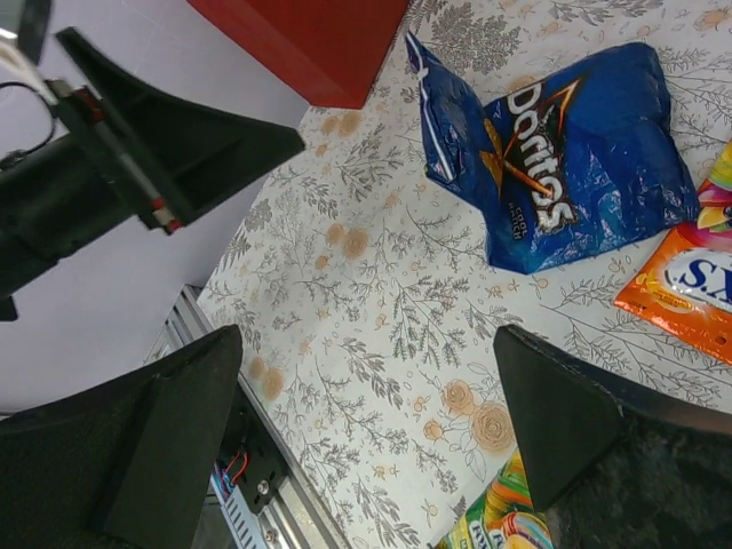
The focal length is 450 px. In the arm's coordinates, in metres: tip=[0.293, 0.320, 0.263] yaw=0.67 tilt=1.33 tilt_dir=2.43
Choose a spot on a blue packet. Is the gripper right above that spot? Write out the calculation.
Blue packet: at (573, 170)
Going straight down, the gripper lands at: (584, 406)
Offset right in the image: about 0.031 m, ignoring height (the point only appears left of the landing spot because of the viewpoint)
Offset up in the image: about 0.179 m
Image right, in the arm's axes = (cos(yaw), sin(yaw)) = (cos(0.67), sin(0.67)) = (0.784, 0.621)
Image up, in the arm's axes = (-sin(yaw), cos(yaw)) = (-0.621, 0.784)
Move = offset right * image right + offset up * image up = 0.031 * (0.784, 0.621) + 0.179 * (-0.621, 0.784) = (-0.087, 0.160) m
Goal = tip + move = (0.293, 0.320) + (-0.087, 0.160) = (0.206, 0.480) m
Distance to move = sqrt((-0.087)^2 + 0.160^2) = 0.182 m
Lined up (within 0.02 m)? 0.182 >= 0.02, so no
